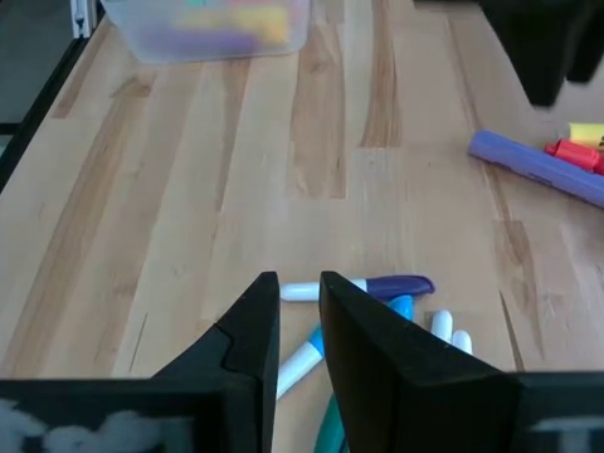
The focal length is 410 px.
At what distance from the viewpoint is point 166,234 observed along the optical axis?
0.279 m

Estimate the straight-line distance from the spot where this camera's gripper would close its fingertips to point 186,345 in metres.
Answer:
0.151

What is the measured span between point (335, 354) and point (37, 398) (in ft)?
0.225

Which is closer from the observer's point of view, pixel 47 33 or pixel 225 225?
pixel 225 225

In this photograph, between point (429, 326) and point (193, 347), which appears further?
point (429, 326)

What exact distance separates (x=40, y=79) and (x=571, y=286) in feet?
6.825

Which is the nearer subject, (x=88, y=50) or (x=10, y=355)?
(x=10, y=355)

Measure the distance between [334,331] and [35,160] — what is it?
1.109ft

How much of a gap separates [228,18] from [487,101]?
0.224 m

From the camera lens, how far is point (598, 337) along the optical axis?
0.749 feet

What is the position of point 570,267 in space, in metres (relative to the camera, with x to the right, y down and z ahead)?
(0.155, 0.024, 0.252)

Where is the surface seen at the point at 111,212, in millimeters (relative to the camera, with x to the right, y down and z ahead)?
(-141, -11, 292)

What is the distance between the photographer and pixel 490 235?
10.48 inches

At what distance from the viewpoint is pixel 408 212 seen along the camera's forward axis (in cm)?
27.9

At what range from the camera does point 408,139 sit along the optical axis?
0.316m

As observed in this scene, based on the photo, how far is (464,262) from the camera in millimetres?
257

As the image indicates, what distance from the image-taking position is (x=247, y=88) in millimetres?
360

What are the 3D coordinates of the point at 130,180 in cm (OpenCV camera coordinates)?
(-13.3, -3.6, 30.8)

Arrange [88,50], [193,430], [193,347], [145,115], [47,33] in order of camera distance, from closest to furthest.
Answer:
[193,430] → [193,347] → [145,115] → [88,50] → [47,33]

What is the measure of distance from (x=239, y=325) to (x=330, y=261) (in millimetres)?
190

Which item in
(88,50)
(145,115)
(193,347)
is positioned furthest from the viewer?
(88,50)

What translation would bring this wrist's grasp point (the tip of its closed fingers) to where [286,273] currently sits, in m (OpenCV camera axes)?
(-0.011, 0.011, 0.148)

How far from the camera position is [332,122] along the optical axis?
33.0cm

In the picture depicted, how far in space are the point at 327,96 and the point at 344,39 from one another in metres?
0.082

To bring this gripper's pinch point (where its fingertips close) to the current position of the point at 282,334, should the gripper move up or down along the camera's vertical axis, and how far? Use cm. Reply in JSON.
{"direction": "down", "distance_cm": 4.3}

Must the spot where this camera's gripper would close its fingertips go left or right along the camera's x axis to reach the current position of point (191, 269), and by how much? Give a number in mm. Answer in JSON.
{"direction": "left", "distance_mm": 73}

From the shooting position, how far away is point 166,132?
33.5cm
